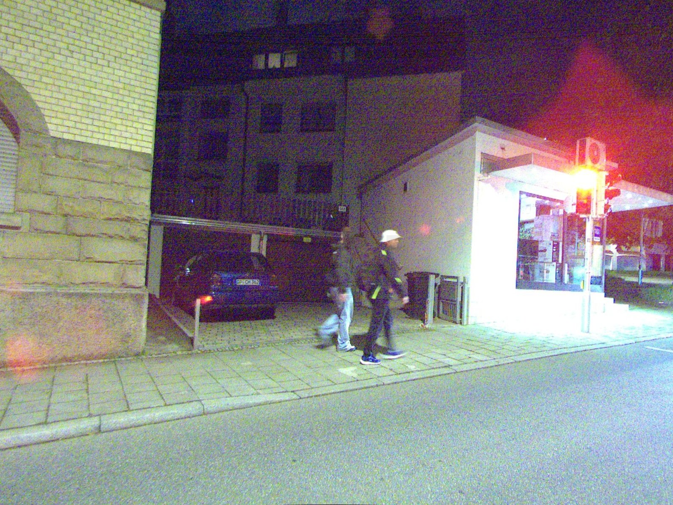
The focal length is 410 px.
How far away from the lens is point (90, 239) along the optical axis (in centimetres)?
529

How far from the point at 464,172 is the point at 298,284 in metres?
6.35

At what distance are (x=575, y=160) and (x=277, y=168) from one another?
12.2 metres

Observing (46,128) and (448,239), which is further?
(448,239)

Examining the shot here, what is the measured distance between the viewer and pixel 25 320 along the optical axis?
4.89m

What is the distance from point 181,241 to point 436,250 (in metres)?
7.23

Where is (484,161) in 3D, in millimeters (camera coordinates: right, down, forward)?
(3218, -1902, 9044)

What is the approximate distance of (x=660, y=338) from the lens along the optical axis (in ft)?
26.4

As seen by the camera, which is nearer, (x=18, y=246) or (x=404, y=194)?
(x=18, y=246)

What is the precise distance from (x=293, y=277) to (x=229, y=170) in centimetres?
814

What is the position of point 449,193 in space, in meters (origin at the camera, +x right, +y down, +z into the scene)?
(2.68, -1.33, 9.82)

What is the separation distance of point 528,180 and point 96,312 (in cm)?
926

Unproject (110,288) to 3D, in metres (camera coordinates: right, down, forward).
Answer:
(-2.93, 0.45, 5.34)

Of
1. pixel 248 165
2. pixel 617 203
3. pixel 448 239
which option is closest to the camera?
pixel 448 239

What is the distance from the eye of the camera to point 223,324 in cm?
780

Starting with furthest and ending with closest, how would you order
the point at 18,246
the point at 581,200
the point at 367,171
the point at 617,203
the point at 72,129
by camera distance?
the point at 367,171
the point at 617,203
the point at 581,200
the point at 72,129
the point at 18,246

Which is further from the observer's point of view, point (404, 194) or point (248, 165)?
point (248, 165)

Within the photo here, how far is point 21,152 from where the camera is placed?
192 inches

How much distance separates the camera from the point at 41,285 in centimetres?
500

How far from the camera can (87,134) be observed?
526cm

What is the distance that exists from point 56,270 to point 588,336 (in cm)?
870

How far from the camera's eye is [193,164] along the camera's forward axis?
64.0ft

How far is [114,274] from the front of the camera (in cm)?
549
